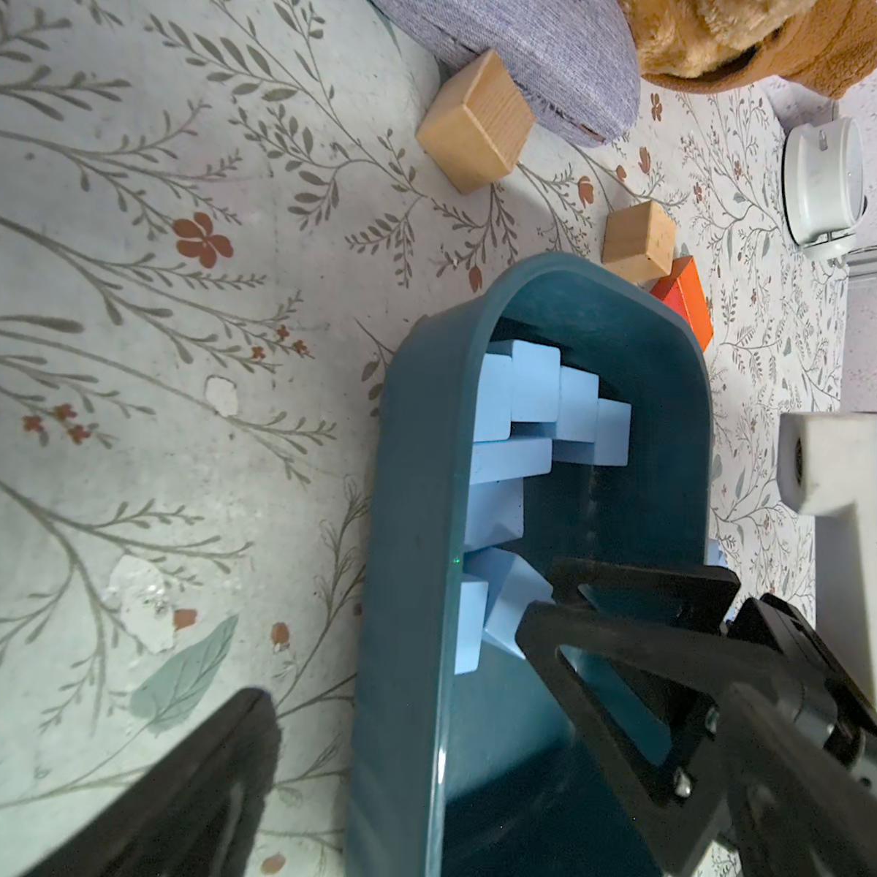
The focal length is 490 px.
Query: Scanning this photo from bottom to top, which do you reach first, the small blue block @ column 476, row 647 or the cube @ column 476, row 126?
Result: the small blue block
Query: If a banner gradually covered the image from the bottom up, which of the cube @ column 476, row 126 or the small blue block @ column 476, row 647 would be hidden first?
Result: the small blue block
